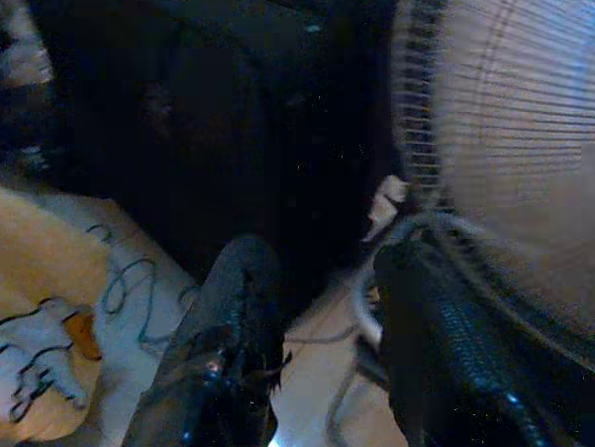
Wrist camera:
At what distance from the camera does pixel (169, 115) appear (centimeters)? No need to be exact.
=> Roughly 61 cm.
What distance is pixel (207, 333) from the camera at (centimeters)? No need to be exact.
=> Around 6 cm.
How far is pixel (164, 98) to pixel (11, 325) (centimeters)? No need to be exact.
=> Looks like 36 cm.
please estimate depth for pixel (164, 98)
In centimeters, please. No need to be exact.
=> Its depth is about 60 cm.
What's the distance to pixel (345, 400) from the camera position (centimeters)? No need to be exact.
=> 73 cm from the camera.
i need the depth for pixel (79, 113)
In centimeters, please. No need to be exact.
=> Looks like 86 cm.
